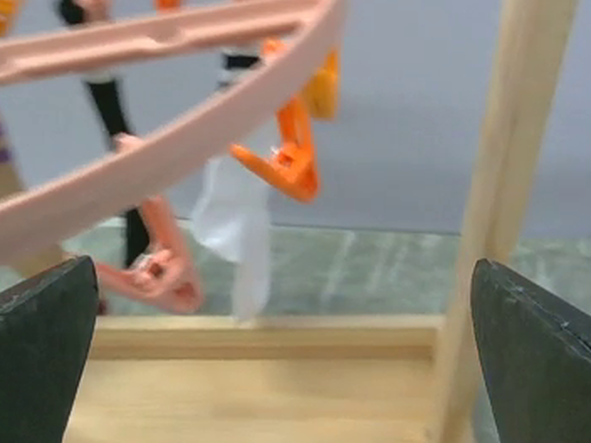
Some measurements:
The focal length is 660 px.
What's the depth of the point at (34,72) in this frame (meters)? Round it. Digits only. 0.24
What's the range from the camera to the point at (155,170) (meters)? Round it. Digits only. 0.18
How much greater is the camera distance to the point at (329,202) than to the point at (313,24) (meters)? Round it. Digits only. 0.53
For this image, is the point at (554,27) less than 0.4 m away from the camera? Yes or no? Yes.
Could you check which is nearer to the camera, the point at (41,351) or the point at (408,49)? point at (41,351)
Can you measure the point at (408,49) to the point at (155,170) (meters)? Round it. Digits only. 0.48
